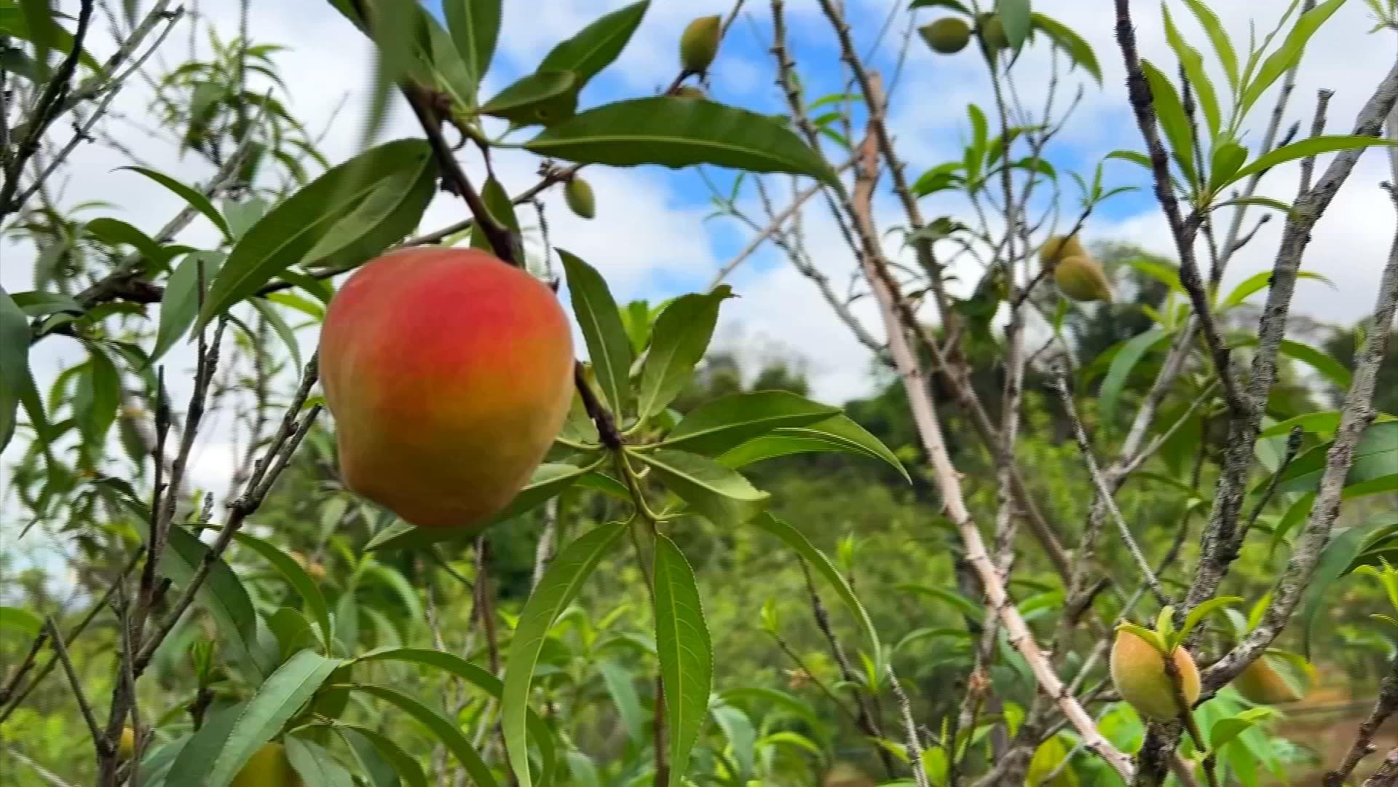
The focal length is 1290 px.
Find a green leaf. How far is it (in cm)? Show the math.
Pixel: (681, 139)
Edge pixels: (524, 144), (818, 153)
Span in the image = √((818 − 524)² + (153 − 144)²) = 294 px
Actual span ≈ 8.1 cm
Depth = focal length × actual span ÷ span in the image = 1290 × 8.1 ÷ 294 = 35.5 cm
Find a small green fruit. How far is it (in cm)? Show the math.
Pixel: (1151, 677)
Edge pixels: (1112, 645), (1193, 706)
Span in the image = √((1193 − 1112)² + (706 − 645)²) = 101 px
Actual span ≈ 3.9 cm
Depth = focal length × actual span ÷ span in the image = 1290 × 3.9 ÷ 101 = 49.8 cm
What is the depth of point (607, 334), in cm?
44.8
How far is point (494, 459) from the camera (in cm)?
34.6
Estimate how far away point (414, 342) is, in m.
0.342
